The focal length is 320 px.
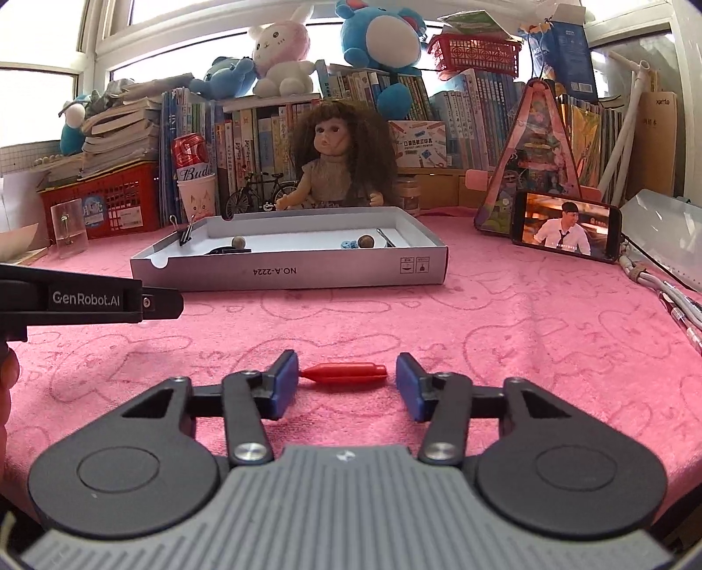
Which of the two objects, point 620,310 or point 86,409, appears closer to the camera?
point 86,409

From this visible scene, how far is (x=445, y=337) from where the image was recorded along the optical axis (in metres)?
0.208

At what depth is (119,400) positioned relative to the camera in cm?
14.2

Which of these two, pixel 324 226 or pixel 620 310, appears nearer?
pixel 620 310

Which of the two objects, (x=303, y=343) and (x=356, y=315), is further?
(x=356, y=315)

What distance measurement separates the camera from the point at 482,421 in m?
0.135

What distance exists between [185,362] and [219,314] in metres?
0.065

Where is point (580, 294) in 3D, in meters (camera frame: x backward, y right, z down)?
(-0.257, 0.224, 0.015)

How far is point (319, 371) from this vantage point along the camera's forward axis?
156mm

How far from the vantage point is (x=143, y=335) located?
20.9 cm

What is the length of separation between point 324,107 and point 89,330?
0.469 m

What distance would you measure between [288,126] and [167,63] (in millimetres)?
517

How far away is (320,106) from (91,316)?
1.654 feet

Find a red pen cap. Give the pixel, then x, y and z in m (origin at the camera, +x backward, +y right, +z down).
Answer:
[342, 373], at (-0.156, -0.002, 0.046)

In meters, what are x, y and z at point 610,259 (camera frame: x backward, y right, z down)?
(-0.337, 0.357, -0.026)

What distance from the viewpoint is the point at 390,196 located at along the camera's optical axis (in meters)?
0.549

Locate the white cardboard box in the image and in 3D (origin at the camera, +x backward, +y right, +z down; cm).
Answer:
(289, 273), at (-27.9, -4.9, -0.5)

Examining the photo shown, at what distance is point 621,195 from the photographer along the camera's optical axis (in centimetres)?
52.5

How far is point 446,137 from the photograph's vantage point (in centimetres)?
60.6
